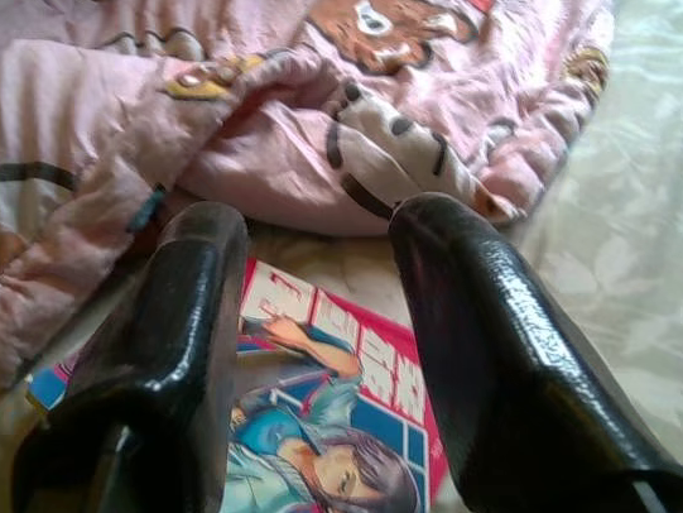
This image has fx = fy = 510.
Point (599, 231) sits 37.2 cm from the camera.
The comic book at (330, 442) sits 25.0 cm from the camera.
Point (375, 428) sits 25.6 cm from the camera.
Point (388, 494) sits 23.4 cm from the camera.
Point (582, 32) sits 55.5 cm from the camera.
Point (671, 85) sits 51.9 cm from the camera.
